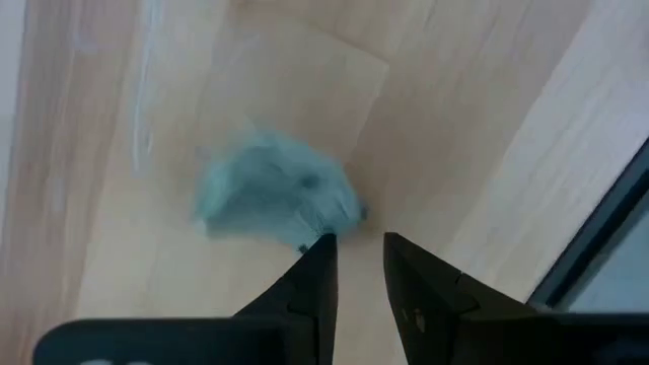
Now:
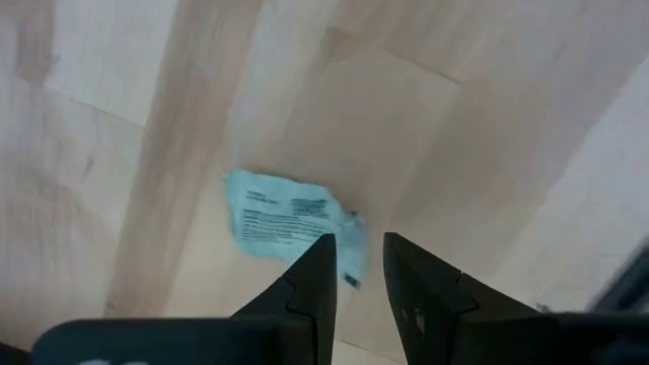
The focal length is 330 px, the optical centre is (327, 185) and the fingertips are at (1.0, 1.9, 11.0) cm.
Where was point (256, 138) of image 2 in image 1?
[160, 129]
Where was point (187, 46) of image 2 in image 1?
[53, 13]
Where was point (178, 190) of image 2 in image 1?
[69, 195]
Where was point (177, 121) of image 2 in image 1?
[55, 112]
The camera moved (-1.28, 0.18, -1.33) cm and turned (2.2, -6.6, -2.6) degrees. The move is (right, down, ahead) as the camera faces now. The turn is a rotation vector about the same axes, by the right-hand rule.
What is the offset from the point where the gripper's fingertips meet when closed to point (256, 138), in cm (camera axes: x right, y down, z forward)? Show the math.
Same point in image 1: (160, 129)
Lens distortion: small
With the camera's turn undone = (160, 129) rotated by (-2.2, 6.6, 2.6) degrees = (208, 138)
Parallax in x = 208 - 256 = -48 px
Pixels from centre = 208 - 327 = -119 px
Depth = (focal length · move right - pixels from centre · move ahead) / parallax = (330 · (-1.28) - (-119) · (-1.33)) / (-48) = (-422.4 - 158.27) / (-48) = -580.67 / (-48) = 12.1 cm
Right of the camera = (x - centre x) · depth / focal length = (256 - 327) · 12.1 / 330 = -2.6 cm
Down from the camera = (y - centre y) · depth / focal length = (138 - 185) · 12.1 / 330 = -1.7 cm
Offset = (right, down, depth) - fingertips = (-2.6, -1.7, 12.1) - (1.0, 1.9, 11.0) = (-3.6, -3.6, 1.1) cm
Between the fingers? no
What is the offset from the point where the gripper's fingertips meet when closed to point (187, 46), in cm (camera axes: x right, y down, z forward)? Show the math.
Same point in image 1: (53, 13)
Lens distortion: small
With the camera's turn undone = (53, 13) rotated by (-2.2, 6.6, 2.6) degrees = (123, 31)
Parallax in x = 123 - 187 = -64 px
Pixels from centre = 123 - 327 = -204 px
Depth = (focal length · move right - pixels from centre · move ahead) / parallax = (330 · (-1.28) - (-204) · (-1.33)) / (-64) = (-422.4 - 271.32) / (-64) = -693.72 / (-64) = 10.8 cm
Right of the camera = (x - centre x) · depth / focal length = (187 - 327) · 10.8 / 330 = -4.6 cm
Down from the camera = (y - centre y) · depth / focal length = (46 - 185) · 10.8 / 330 = -4.5 cm
Offset = (right, down, depth) - fingertips = (-4.6, -4.5, 10.8) - (1.0, 1.9, 11.0) = (-5.6, -6.4, -0.2) cm
Between the fingers? no
